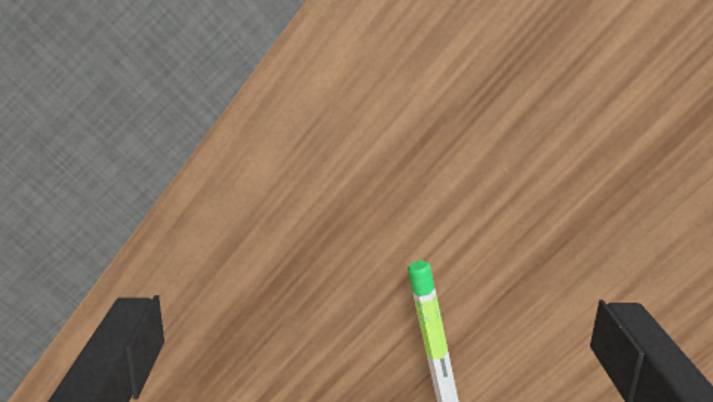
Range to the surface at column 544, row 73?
8.5 inches.
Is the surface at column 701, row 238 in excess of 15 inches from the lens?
No.
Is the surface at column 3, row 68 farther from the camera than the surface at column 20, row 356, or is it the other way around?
The surface at column 20, row 356.
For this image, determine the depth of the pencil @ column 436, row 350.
10.0 inches.
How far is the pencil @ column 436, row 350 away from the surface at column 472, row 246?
1.9 inches.
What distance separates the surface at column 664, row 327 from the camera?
10.2 inches.
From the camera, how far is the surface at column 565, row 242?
9.5 inches.
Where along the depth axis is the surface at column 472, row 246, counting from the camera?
9.6 inches.
